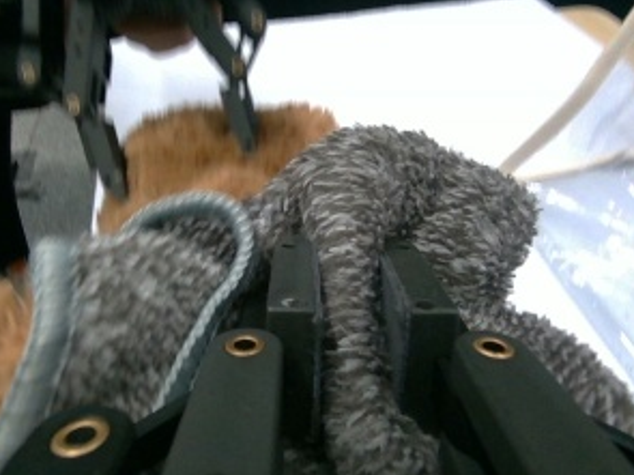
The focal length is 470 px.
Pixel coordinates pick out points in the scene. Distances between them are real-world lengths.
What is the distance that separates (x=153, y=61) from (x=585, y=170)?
40.4cm

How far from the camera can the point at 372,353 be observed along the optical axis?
84mm

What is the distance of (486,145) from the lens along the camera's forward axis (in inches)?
15.21

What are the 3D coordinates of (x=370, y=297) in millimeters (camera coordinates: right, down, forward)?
(10, 12, 90)

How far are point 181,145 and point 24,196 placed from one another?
131.5 centimetres

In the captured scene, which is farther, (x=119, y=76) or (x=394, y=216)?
(x=119, y=76)

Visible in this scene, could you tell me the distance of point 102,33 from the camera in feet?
0.67

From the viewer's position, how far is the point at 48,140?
145.6cm

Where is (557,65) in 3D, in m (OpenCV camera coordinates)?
(0.240, -0.172, 0.477)

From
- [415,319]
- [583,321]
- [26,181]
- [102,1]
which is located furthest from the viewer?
[26,181]

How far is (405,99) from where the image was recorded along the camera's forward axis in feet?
1.40

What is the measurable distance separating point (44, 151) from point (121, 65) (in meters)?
1.18

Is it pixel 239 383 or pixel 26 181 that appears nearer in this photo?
pixel 239 383

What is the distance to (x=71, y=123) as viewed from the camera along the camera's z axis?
152.2 cm

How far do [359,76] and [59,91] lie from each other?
306 millimetres

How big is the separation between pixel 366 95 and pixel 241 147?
24.2 cm

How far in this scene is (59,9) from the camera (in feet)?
0.66

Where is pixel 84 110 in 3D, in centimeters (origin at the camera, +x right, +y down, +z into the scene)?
(-10.3, -5.6, 20.2)

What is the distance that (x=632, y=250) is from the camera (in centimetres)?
31.4

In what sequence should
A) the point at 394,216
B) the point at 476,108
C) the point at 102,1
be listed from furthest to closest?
1. the point at 476,108
2. the point at 102,1
3. the point at 394,216

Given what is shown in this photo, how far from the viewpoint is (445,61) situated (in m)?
0.47

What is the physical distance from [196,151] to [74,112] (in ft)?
0.18

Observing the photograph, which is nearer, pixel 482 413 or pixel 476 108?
pixel 482 413
